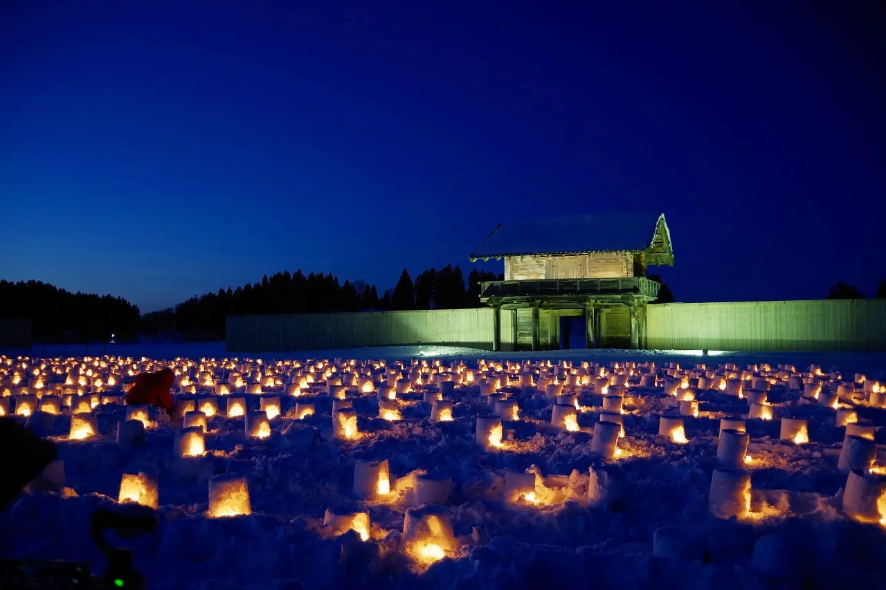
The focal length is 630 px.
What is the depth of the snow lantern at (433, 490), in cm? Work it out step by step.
Opposite edges: (414, 488), (452, 488)
Real size ≈ 33.8 cm
Size in the image = 452 − 414 = 38 px
Distance = focal length × real size ÷ size in the image = 630 × 33.8 ÷ 38 = 560.4 cm
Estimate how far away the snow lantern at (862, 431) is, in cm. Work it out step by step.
Opposite edges: (845, 428), (874, 432)
Real size ≈ 34.3 cm
Size in the image = √((874 − 845)² + (432 − 428)²) = 29 px
Distance = focal length × real size ÷ size in the image = 630 × 34.3 ÷ 29 = 745.1 cm
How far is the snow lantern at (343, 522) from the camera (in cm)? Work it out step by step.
Opposite edges: (323, 517), (370, 526)
Real size ≈ 35.5 cm
Size in the image = √((370 − 323)² + (526 − 517)²) = 48 px
Distance = focal length × real size ÷ size in the image = 630 × 35.5 ÷ 48 = 465.9 cm
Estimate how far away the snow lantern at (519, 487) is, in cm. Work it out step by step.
Opposite edges: (504, 487), (535, 487)
Real size ≈ 27.9 cm
Size in the image = 535 − 504 = 31 px
Distance = focal length × real size ÷ size in the image = 630 × 27.9 ÷ 31 = 567.0 cm
